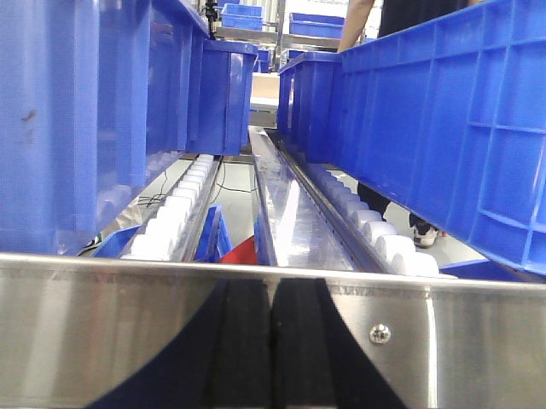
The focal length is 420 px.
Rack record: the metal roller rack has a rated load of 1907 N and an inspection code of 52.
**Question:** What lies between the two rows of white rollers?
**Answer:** A shiny metal rail

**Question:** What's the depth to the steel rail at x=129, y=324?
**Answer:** It's roughly 0.190 m from the lens.

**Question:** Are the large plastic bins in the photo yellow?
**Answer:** No, the large plastic bins are blue.

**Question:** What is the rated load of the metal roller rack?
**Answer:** The metal roller rack has a rated load of 1907 N.

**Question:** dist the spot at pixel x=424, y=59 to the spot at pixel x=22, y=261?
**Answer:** Best guess: 0.338 m.

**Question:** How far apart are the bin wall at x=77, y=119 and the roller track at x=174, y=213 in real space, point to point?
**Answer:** The distance is about 0.135 m.

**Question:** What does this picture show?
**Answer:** It shows a close-up of a metal rack with white roller tracks and blue plastic bins on either side, with a dark gripper at the bottom edge.

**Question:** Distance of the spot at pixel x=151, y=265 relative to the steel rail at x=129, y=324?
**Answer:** My estimate is 0.031 m.

